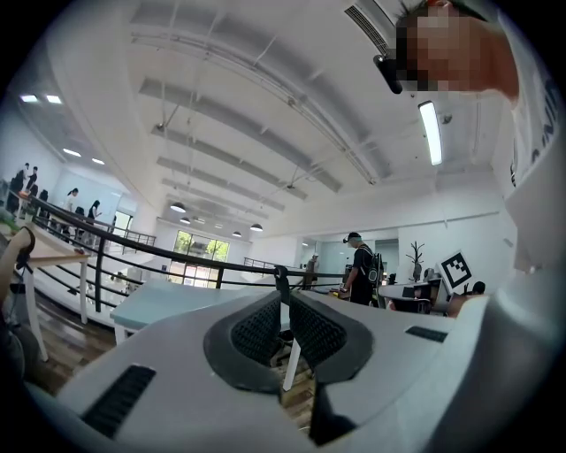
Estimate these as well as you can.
Question: the point at (246, 121) or the table @ (168, 301) nearer to camera
Answer: The table @ (168, 301)

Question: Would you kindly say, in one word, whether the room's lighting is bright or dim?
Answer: Bright

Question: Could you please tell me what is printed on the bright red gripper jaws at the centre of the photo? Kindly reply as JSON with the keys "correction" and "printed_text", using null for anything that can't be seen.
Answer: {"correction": "The gripper jaws are black or dark grey, not bright red.", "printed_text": null}

Question: what is distance of the point at (321, 170) to the camera
Answer: 3.36 m

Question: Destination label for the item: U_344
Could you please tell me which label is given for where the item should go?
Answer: U_344

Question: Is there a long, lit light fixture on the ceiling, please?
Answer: Yes, a long, lit light fixture is on the ceiling.

Question: Can you tell how far the point at (198, 193) is from the camera?
Answer: 5.38 m

Question: What is the Euclidean distance between the point at (218, 210) and the table @ (168, 301)?
Answer: 6.62 m

